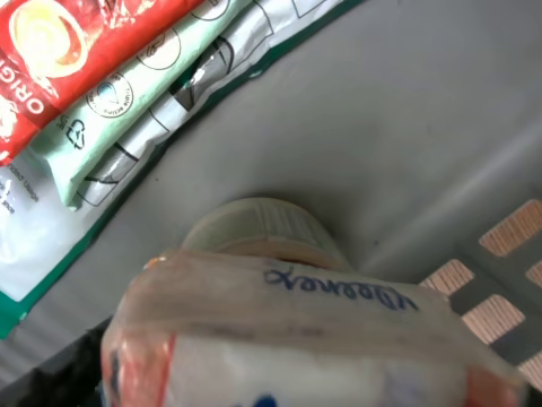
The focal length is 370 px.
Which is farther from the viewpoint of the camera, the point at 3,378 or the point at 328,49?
the point at 3,378

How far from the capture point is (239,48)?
0.114 m

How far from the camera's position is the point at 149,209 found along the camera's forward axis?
0.145 m

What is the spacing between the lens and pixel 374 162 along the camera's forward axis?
0.146 meters

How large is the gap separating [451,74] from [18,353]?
0.706ft

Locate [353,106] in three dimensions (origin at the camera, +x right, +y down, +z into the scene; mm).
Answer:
(32, -37, 140)

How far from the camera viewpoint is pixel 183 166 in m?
0.141

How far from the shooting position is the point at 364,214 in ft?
0.499

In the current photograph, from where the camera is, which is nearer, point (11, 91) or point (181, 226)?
point (11, 91)

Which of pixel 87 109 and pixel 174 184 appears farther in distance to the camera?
pixel 174 184

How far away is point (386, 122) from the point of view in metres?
0.142

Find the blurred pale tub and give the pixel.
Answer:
(265, 226)

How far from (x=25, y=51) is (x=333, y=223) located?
11.6 centimetres

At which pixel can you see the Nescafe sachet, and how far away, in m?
[34,68], 0.090 m

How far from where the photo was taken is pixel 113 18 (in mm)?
88

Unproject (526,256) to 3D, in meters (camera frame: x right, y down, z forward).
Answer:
(0.087, 0.018, 0.123)

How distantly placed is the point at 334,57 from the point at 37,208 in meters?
0.119

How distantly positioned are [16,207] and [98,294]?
1.90 inches

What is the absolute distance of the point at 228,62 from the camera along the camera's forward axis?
11.5 centimetres
